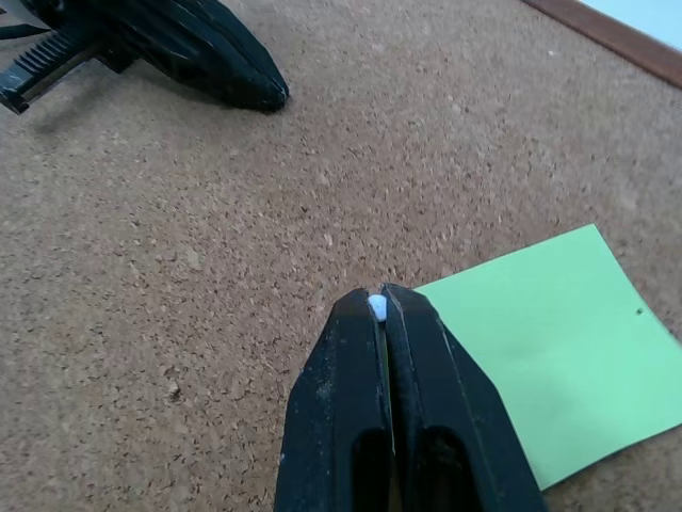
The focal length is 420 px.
**pixel (321, 142) or pixel (187, 350) nearer to camera
Options: pixel (321, 142) | pixel (187, 350)**
pixel (187, 350)

**What is the Euclidean distance between pixel (187, 350) and pixel (549, 395)?
Options: 4 centimetres | 9 centimetres | 6 centimetres**
9 centimetres

**Hey, which is nearer the camera, pixel (549, 395) or pixel (281, 182)?
Options: pixel (281, 182) | pixel (549, 395)**
pixel (549, 395)

**What's the distance from my viewpoint to pixel (298, 320)?
Options: 2 centimetres | 11 centimetres | 3 centimetres | 6 centimetres**
11 centimetres

**I'm checking: pixel (260, 287) further than 8 centimetres from the camera?
Options: No | Yes**
Yes

**Estimate the true distance between pixel (298, 320) and pixel (281, 182).
Options: 4 centimetres | 5 centimetres**
5 centimetres

**Need depth of pixel (48, 408) from the camera.
Options: 16 centimetres | 10 centimetres | 7 centimetres**
10 centimetres

